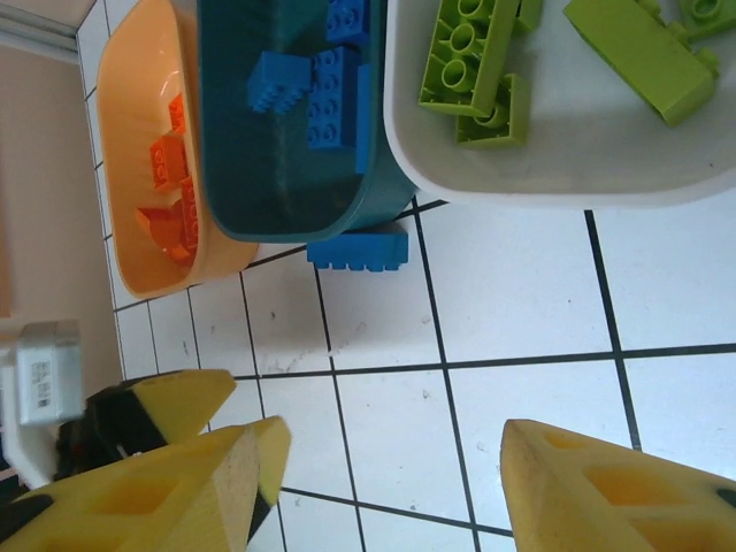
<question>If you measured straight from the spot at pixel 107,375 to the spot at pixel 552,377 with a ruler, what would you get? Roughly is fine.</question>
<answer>around 61 centimeters</answer>
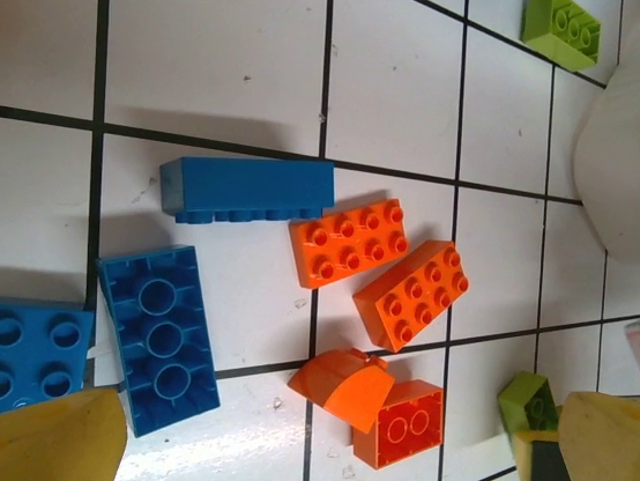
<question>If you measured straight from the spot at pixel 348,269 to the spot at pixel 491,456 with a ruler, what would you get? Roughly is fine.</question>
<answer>around 19 centimeters</answer>
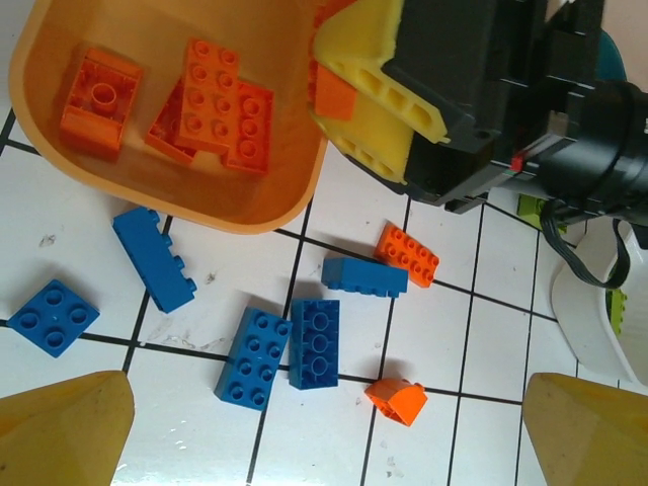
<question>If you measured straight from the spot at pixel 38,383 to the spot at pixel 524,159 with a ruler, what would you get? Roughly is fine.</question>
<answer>around 28 centimeters</answer>
